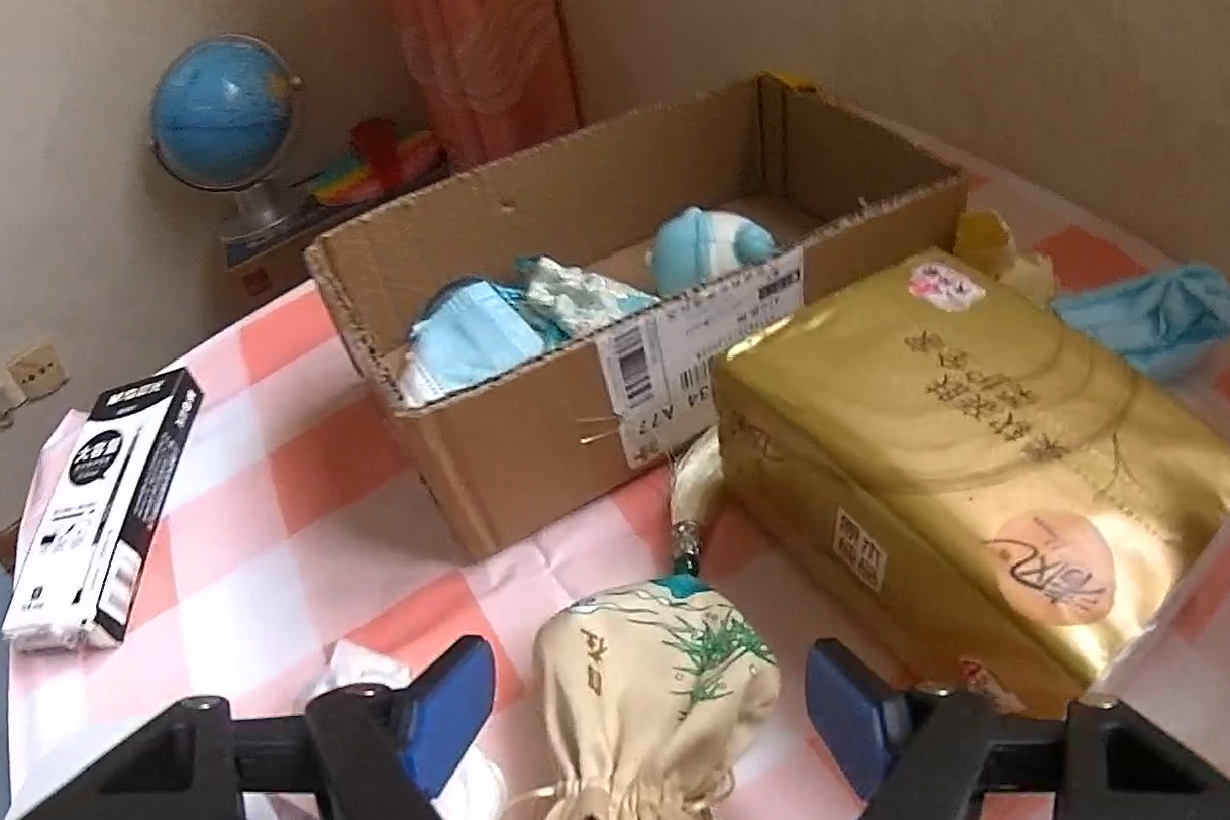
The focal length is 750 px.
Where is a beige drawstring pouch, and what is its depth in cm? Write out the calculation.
Position in the image: (661, 695)
Endpoints: (535, 647), (764, 644)
Apparent span = sqrt((764 - 535)^2 + (647 - 644)^2) = 229 px
Physical span ≈ 5.9 cm
Distance = focal length * physical span / apparent span = 750 * 5.9 / 229 = 19.3 cm
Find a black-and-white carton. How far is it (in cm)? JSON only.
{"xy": [106, 523], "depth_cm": 26.1}
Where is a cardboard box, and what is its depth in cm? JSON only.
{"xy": [560, 442], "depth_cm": 22.5}
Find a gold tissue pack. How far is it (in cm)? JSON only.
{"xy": [985, 463], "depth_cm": 16.5}
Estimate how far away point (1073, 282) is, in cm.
29.8
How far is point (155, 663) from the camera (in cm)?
23.4
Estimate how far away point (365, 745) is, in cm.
8.2
